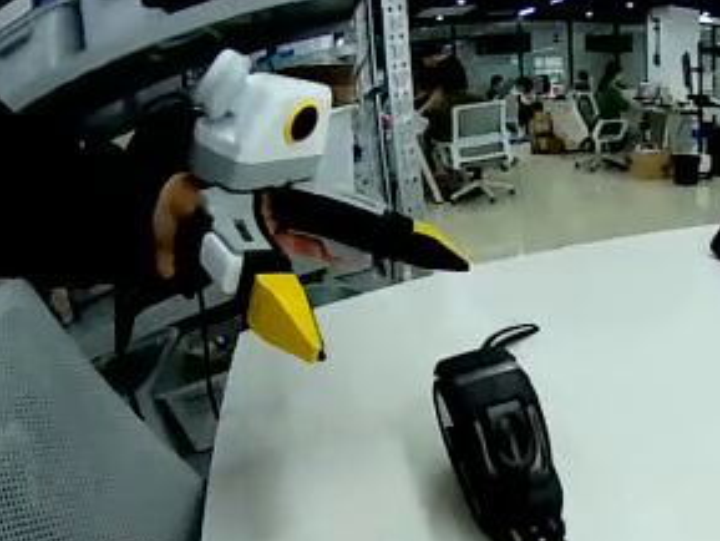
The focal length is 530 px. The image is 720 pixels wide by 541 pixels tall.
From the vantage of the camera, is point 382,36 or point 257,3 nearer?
point 257,3

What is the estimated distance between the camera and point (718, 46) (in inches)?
192.10

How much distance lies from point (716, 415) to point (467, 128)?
13.631 feet

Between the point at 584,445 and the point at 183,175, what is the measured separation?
0.297m

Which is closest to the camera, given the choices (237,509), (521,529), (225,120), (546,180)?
(521,529)

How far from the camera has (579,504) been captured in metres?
0.248

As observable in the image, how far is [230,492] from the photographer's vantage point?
0.348 m

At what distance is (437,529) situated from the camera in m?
0.262

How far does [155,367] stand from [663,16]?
6.253 meters

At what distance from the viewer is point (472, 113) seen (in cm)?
417.5

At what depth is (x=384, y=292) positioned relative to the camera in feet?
2.069

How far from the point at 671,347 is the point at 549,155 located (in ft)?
17.870

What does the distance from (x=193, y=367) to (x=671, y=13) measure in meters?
6.235

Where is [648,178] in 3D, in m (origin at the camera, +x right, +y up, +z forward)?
(2.544, 0.967, 4.328)

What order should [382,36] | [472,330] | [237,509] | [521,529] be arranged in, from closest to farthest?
[521,529] → [237,509] → [472,330] → [382,36]

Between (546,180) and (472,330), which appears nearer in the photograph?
(472,330)

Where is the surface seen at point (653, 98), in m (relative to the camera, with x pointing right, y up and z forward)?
(2.832, 1.975, 4.764)

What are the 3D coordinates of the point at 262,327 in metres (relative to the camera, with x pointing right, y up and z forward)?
(-0.045, -0.024, 0.242)

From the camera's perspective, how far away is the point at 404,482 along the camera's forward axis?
0.307m

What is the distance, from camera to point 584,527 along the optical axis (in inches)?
9.10

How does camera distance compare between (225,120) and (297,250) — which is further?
(297,250)

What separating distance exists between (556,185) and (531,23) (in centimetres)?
265.5

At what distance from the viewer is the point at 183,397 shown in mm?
1411
